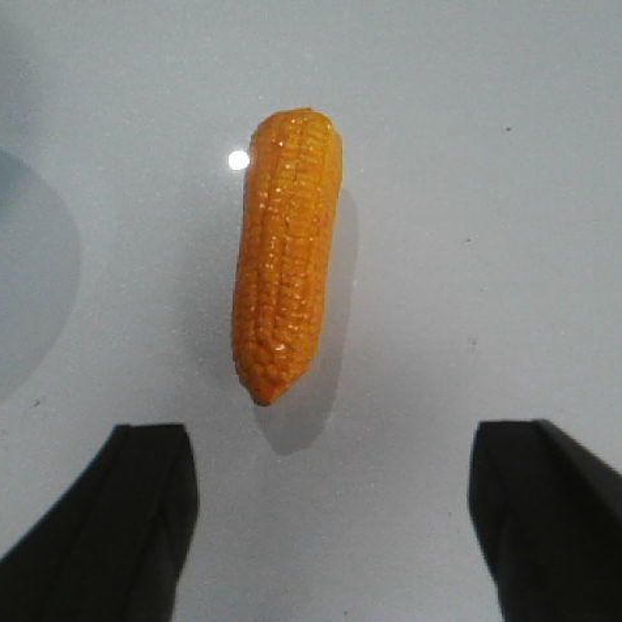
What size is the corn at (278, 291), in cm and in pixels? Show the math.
Actual size ~ 13.2 cm
Edges: (265, 403), (301, 109)
Size in the image = sqrt((301 - 265)**2 + (403 - 109)**2) = 296 px
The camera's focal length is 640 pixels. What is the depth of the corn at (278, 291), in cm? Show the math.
Distance from the camera = focal length * actual size / size in the image = 640 * 13.2 / 296 = 28.5 cm
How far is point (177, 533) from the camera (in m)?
0.10
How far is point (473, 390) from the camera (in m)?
0.29
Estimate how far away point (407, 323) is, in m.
0.30
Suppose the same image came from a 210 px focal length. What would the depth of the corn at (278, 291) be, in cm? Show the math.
Distance from the camera = focal length * actual size / size in the image = 210 * 13.2 / 296 = 9.4 cm
